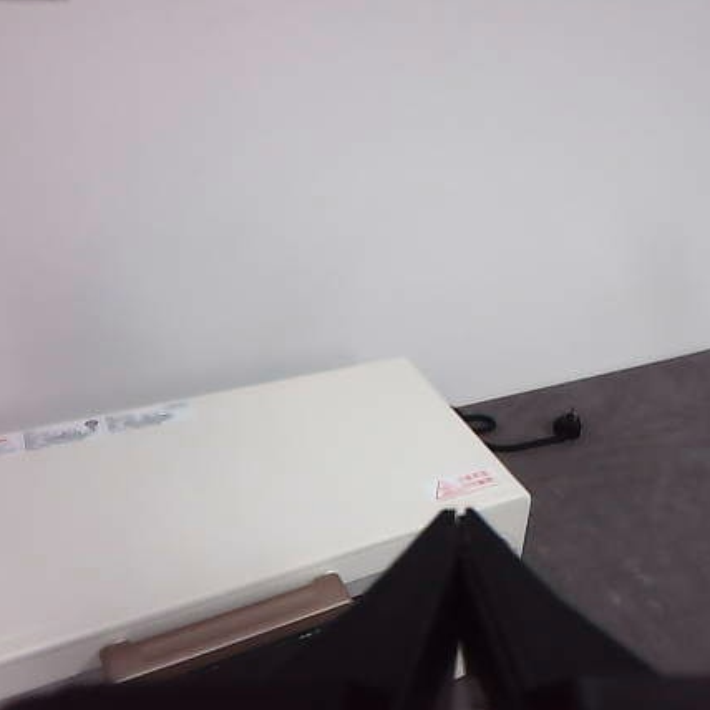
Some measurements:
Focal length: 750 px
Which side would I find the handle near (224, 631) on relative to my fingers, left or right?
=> left
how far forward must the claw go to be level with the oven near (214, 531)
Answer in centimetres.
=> 30.0
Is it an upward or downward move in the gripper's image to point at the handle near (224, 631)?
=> down
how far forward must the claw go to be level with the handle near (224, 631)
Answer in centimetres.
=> 24.1
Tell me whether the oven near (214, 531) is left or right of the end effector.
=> left
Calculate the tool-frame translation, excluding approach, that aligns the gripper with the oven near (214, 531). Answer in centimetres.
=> left: 15.2 and down: 17.9
